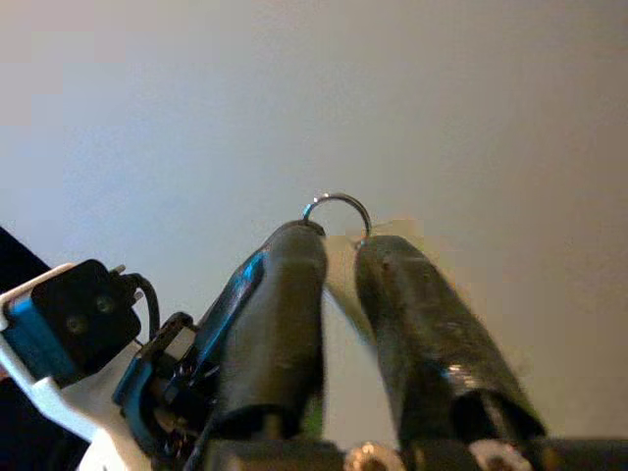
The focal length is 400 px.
i need the depth for point (154, 385) 15 cm.
Estimate the camera's range to point (392, 156). 53 cm.
If I'm looking through this camera, how far away is point (21, 224)? 45 cm.
Order point (54, 304) and point (218, 216) by distance to the camera: which is closest? Point (54, 304).
how far is point (54, 304) from point (218, 216) in real life 33 cm.
Can you tell how far point (352, 82) is from the camera? 53 cm.
